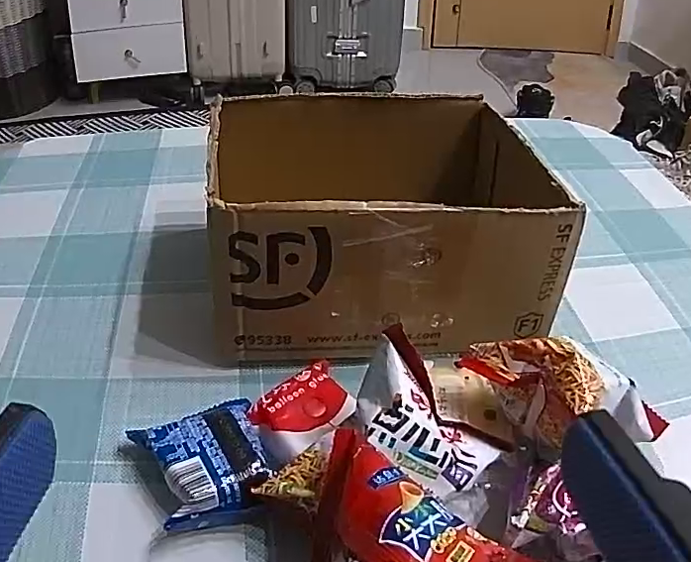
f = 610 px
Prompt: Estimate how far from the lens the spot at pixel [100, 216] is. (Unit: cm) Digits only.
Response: 46.8

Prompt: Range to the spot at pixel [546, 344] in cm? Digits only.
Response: 28.8

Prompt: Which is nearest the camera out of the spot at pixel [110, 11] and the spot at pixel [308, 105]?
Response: spot at pixel [308, 105]

